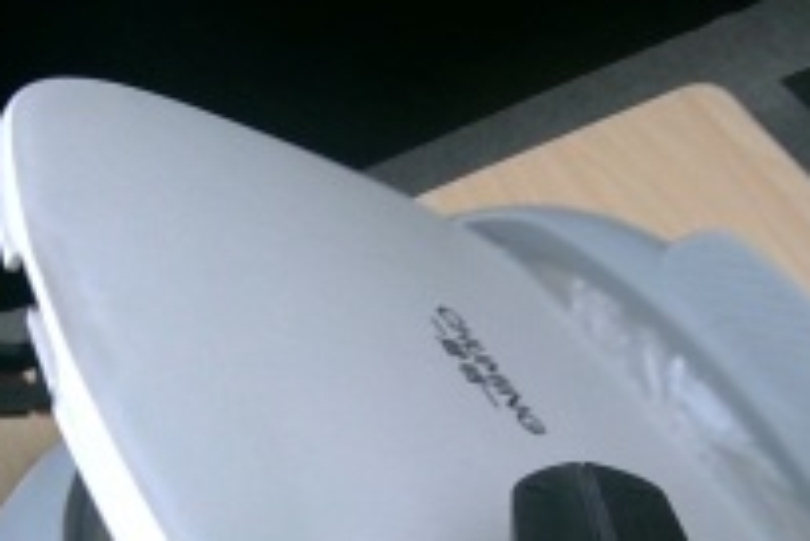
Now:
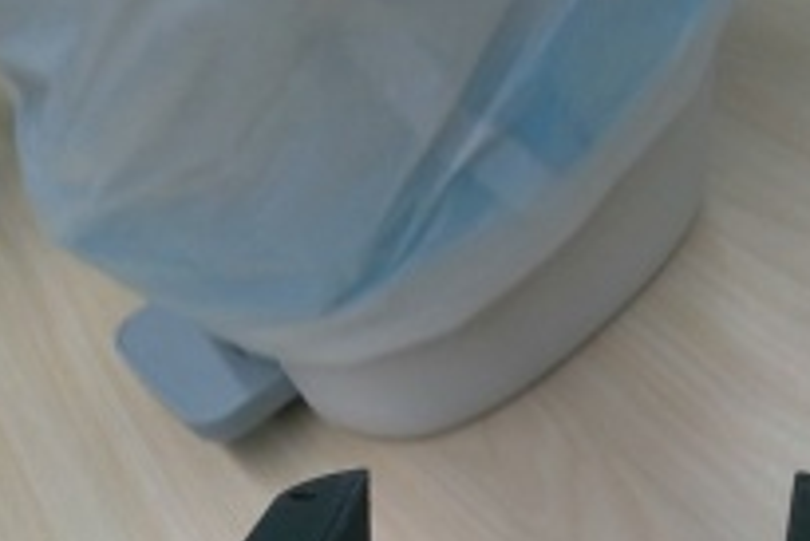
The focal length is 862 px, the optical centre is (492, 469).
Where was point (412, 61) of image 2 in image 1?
out of view
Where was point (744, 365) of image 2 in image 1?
out of view
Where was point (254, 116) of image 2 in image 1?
out of view
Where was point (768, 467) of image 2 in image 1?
out of view
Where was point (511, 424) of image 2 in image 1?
out of view
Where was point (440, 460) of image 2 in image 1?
out of view
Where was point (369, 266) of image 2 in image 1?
out of view
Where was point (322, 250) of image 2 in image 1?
out of view
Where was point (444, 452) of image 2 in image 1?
out of view
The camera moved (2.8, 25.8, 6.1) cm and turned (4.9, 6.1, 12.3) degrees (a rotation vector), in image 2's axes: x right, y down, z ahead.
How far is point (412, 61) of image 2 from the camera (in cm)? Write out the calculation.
Same point in image 1: out of view, so can't triangulate
Depth by eye: about 16.1 cm
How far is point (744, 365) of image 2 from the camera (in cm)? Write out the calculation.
Same point in image 1: out of view, so can't triangulate
Depth by eye: about 27.1 cm
